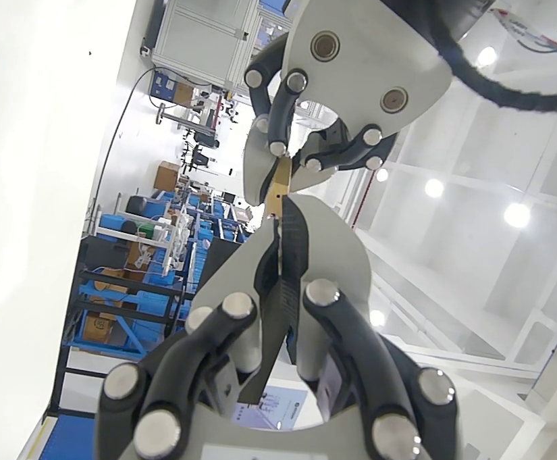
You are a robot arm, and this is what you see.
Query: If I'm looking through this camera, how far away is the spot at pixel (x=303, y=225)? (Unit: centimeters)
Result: 10.6
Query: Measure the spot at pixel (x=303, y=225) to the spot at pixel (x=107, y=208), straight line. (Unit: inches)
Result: 136.5
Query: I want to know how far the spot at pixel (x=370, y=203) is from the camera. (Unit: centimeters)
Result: 554.6
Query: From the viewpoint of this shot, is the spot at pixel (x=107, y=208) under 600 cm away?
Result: Yes
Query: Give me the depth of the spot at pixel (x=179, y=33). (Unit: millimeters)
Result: 2671
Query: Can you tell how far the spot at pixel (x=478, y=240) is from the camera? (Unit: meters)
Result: 4.078
